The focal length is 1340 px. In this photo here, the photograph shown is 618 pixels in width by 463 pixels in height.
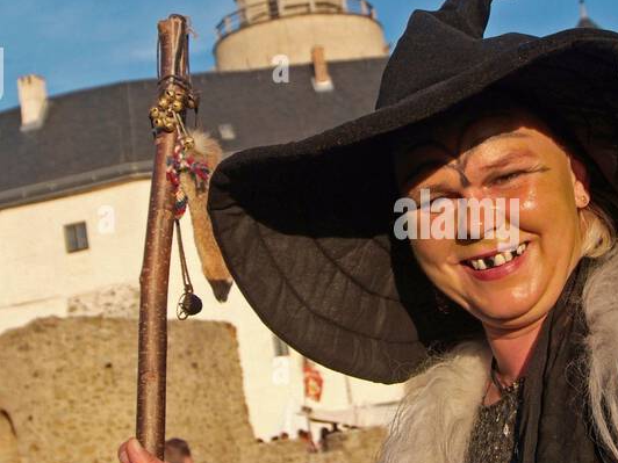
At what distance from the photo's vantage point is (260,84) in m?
47.4

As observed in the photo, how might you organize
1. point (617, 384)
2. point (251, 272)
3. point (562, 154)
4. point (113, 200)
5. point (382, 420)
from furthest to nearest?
point (113, 200)
point (382, 420)
point (251, 272)
point (562, 154)
point (617, 384)

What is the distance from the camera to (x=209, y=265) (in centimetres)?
287

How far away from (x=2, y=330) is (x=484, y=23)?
42029 mm

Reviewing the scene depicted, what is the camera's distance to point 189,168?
275 centimetres

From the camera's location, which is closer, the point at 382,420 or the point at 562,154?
the point at 562,154

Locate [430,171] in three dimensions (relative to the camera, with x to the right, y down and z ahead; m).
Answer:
(0.22, -0.11, 2.40)

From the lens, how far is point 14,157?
46.0m

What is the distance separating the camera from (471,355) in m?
2.58

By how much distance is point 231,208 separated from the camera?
2805 millimetres

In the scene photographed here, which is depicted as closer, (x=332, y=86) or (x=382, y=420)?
(x=382, y=420)

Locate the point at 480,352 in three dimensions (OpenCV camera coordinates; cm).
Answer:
(33, 24, 258)

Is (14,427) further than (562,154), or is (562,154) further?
(14,427)

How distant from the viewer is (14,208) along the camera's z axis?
44353 millimetres

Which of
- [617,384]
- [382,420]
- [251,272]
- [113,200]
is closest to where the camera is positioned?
[617,384]

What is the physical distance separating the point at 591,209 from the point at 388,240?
60 centimetres

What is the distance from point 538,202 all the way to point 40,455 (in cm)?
3330

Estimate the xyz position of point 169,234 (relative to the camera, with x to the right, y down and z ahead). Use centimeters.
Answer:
(-26, 1, 258)

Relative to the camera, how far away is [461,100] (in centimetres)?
217

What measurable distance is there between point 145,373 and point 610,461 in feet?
3.38

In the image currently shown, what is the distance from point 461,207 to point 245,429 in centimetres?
3438

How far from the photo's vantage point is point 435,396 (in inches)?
101

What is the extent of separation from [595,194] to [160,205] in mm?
837
